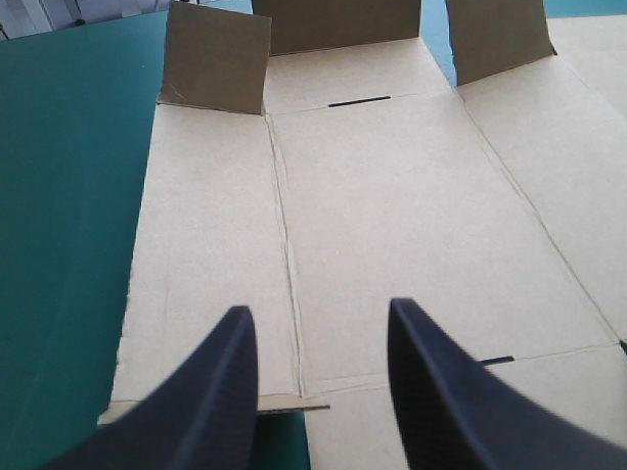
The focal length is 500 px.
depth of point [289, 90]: 50.4 centimeters
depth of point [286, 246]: 36.0 centimeters
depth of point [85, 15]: 271.1 centimeters
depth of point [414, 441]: 9.9 centimeters
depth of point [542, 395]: 27.5 centimeters
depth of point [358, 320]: 31.5 centimeters
